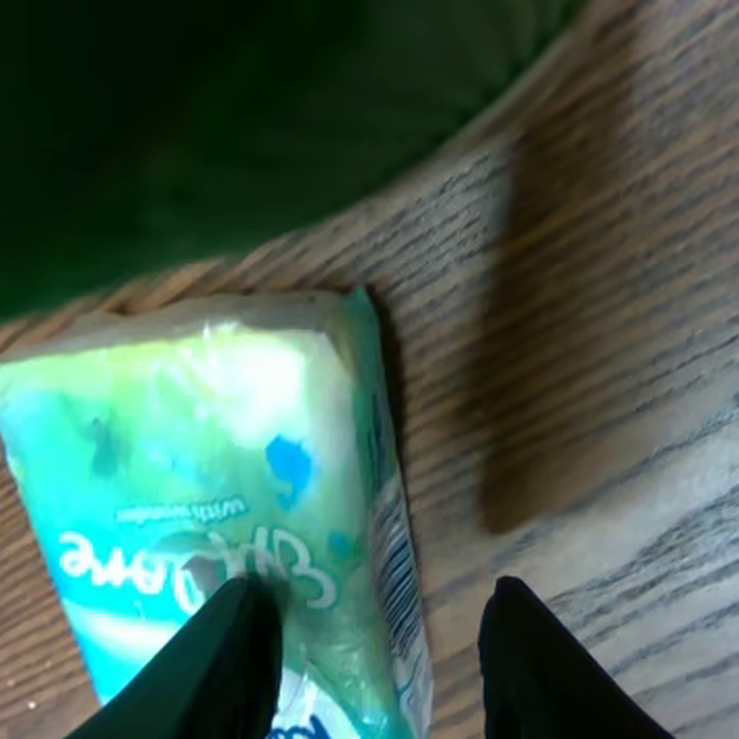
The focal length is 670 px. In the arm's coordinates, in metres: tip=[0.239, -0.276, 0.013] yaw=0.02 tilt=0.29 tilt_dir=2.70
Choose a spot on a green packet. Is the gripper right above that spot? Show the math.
Green packet: at (194, 423)
Spot straight below the gripper: (351, 608)
Gap right in the image ≈ -0.018 m
Gap up in the image ≈ 0.028 m
Image right, in the arm's axes = (cos(yaw), sin(yaw)) = (cos(0.02), sin(0.02)) = (1.000, 0.020)
Image up, in the arm's axes = (-sin(yaw), cos(yaw)) = (-0.020, 1.000)
Move = gap right × image right + gap up × image up = -0.018 × (1.000, 0.020) + 0.028 × (-0.020, 1.000) = (-0.019, 0.028) m
Target = tip + move = (0.239, -0.276) + (-0.019, 0.028) = (0.220, -0.248) m
Distance to move = √((-0.019)² + 0.028²) = 0.034 m
Lined up (within 0.02 m)? 0.034 ≥ 0.02, so no
